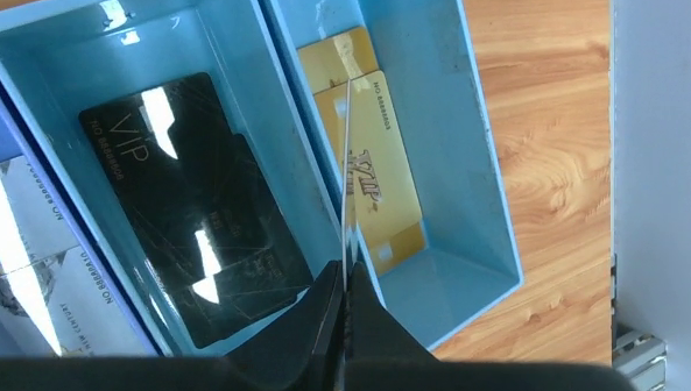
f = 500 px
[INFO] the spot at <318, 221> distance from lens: 213 millimeters
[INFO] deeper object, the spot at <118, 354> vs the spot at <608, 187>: The spot at <608, 187>
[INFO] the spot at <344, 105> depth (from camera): 252 millimeters
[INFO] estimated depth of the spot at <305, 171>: 191 millimeters
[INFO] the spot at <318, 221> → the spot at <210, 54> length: 87 millimeters
